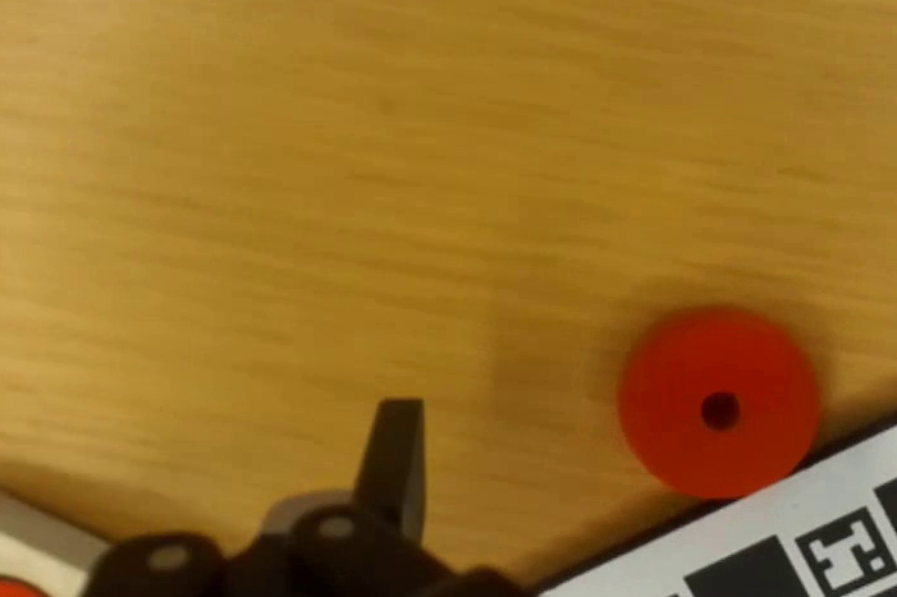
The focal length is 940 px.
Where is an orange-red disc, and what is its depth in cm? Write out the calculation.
Position in the image: (714, 372)
Edges: (648, 331), (788, 471)
Size in pixels = sqrt((788 - 648)^2 + (471 - 331)^2) = 198 px
Actual size ≈ 3.7 cm
Distance from the camera = focal length * actual size / size in pixels = 940 * 3.7 / 198 = 17.6 cm
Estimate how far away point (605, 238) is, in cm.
17.5
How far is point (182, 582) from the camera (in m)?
0.102
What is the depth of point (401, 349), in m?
0.182
